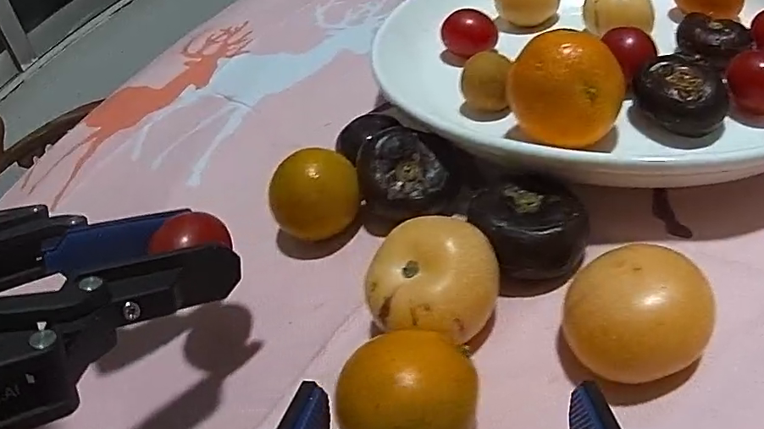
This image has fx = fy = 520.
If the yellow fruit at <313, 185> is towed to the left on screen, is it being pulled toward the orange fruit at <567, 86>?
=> no
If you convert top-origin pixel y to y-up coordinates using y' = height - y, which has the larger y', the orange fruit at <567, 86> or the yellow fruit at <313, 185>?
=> the orange fruit
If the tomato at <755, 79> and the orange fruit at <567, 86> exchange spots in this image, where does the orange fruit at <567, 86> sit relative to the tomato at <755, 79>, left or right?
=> right
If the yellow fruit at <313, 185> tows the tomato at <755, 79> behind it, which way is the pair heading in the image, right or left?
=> left
